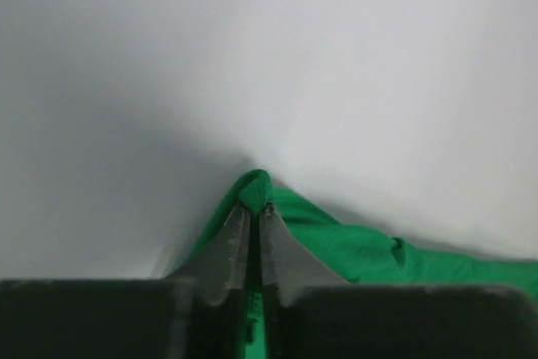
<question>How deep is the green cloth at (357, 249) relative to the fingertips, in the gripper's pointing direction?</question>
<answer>0.4 in</answer>
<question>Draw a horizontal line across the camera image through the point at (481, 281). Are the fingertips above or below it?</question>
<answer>Above</answer>
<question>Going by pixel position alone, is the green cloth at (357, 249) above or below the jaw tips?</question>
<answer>Below</answer>
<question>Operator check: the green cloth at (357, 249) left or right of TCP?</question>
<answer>Right</answer>
